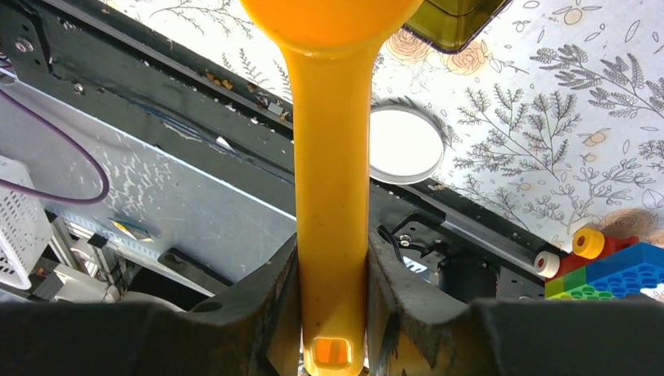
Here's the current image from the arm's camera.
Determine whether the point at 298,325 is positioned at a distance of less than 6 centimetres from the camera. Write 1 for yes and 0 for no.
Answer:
0
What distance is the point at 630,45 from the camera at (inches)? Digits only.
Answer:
8.5
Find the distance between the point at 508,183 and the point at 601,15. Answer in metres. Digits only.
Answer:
0.150
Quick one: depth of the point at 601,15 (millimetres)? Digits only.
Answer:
208
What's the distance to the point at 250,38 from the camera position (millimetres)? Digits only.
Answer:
288
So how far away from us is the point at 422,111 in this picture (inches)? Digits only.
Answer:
11.5
